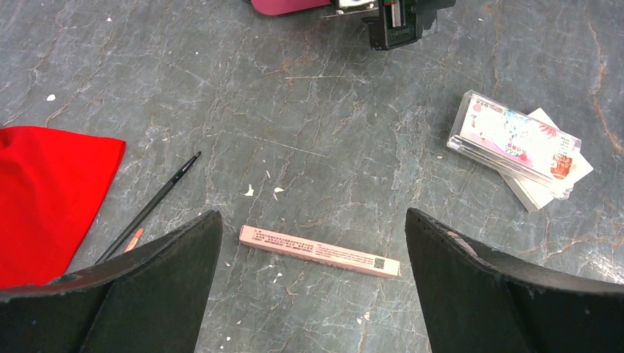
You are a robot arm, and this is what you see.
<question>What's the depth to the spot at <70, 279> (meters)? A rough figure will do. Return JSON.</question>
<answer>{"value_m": 0.07}</answer>
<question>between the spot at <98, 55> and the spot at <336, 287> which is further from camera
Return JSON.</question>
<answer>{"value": "spot at <98, 55>"}</answer>
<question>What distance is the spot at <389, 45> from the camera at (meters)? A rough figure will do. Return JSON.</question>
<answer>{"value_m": 0.24}</answer>
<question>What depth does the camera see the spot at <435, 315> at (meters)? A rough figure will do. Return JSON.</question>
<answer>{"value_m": 0.11}</answer>
